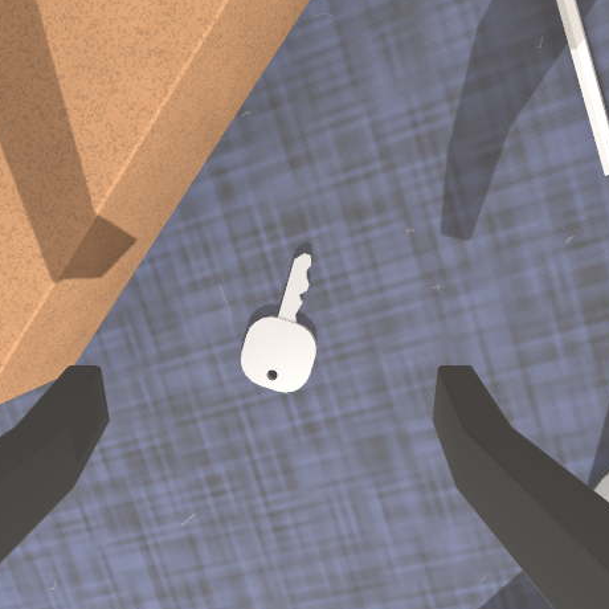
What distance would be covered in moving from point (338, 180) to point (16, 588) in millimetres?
217

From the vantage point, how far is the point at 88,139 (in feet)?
0.523

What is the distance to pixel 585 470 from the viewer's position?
20.5 centimetres

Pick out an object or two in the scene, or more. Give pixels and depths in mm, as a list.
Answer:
- hex key (572, 37): 185 mm
- box (74, 134): 160 mm

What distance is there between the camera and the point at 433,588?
219mm

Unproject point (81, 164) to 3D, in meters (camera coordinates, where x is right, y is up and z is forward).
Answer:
(-0.061, 0.038, 0.161)

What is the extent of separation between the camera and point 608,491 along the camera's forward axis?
0.193 meters

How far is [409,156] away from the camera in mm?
201

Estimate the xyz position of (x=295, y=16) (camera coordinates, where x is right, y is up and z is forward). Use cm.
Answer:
(-0.3, 9.5, 19.7)

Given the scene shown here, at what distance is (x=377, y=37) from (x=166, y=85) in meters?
0.080

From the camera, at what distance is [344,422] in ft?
0.708

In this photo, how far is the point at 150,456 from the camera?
22.9cm

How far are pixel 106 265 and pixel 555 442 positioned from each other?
0.542 ft

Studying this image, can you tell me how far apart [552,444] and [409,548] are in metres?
0.065

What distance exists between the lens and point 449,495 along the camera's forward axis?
0.700 feet
